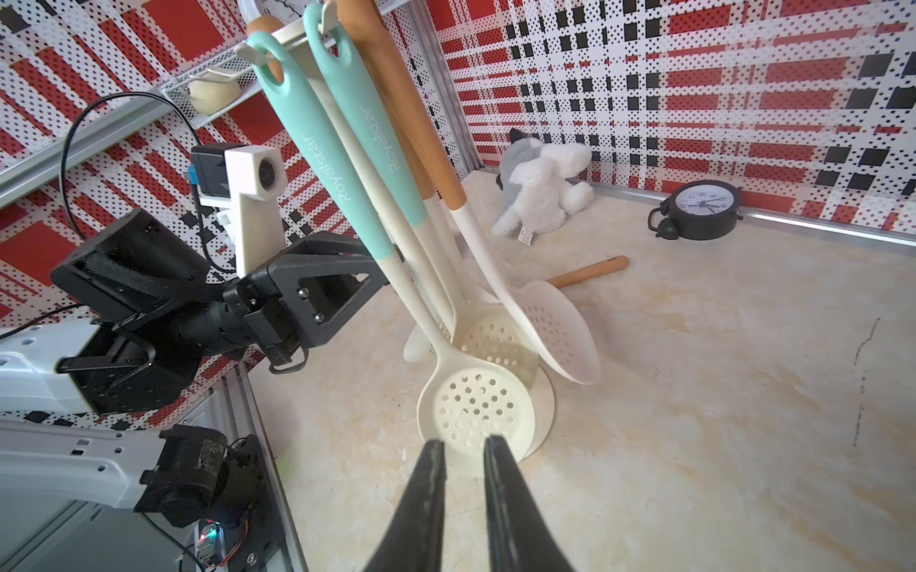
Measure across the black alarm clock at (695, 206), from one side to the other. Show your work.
Physical span ≈ 9.2 cm
Opposite edges: (695, 181), (695, 240)
Span in pixels = 240 − 181 = 59 px
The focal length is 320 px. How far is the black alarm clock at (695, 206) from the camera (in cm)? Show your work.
Distance = focal length × physical span ÷ span in pixels = 320 × 9.2 ÷ 59 = 49.9 cm
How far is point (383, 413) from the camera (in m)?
0.490
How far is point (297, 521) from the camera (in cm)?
43.1
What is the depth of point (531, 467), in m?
0.371
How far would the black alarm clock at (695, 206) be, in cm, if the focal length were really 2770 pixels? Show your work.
Distance = focal length × physical span ÷ span in pixels = 2770 × 9.2 ÷ 59 = 431.9 cm
